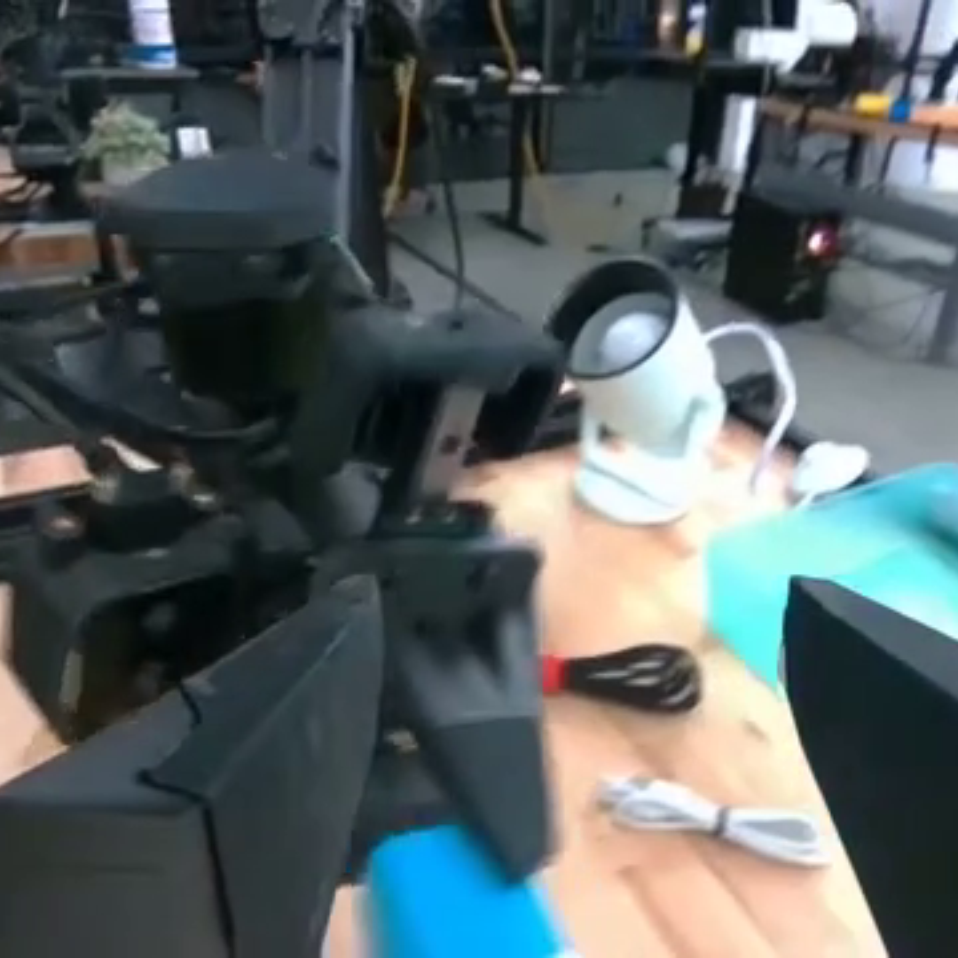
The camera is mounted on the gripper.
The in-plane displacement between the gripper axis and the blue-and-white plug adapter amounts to 2 cm to the left and 7 cm down.
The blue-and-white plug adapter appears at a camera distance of 16 cm.
